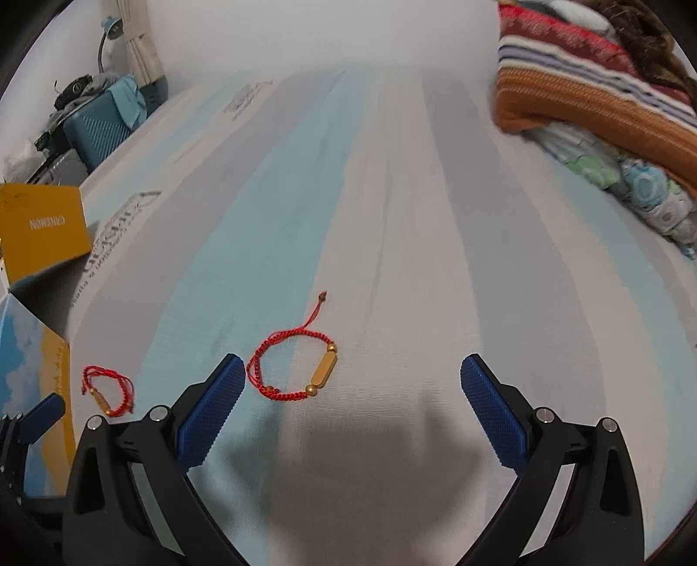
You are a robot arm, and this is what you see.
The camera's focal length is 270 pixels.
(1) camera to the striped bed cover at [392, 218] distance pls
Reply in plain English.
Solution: Somewhere near 11.8 inches.
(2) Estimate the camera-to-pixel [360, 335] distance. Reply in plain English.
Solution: 8.2 inches from the camera.
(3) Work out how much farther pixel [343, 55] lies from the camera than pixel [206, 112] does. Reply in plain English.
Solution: Roughly 3.8 inches.
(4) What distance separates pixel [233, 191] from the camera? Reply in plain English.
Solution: That's 13.4 inches.
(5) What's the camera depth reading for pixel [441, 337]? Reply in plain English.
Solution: It's 8.1 inches away.
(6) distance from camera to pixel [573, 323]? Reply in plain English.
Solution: Roughly 8.2 inches.
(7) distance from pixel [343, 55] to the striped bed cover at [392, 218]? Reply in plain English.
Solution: Around 32.1 inches.
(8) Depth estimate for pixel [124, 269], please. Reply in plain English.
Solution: Somewhere near 9.9 inches.
